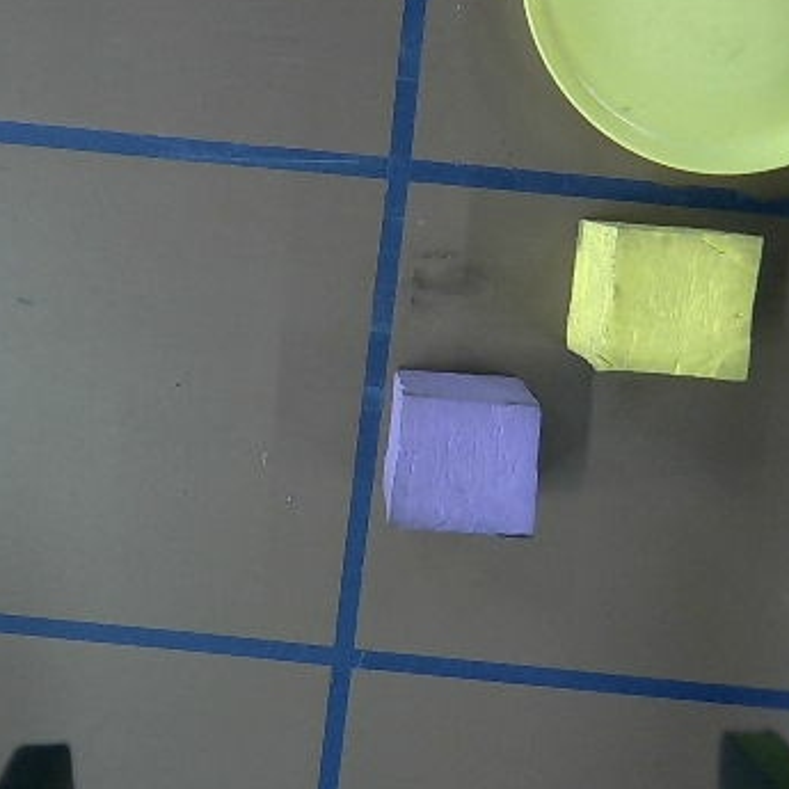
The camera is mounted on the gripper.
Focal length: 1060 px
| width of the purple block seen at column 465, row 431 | 62 mm |
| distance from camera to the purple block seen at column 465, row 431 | 438 mm |
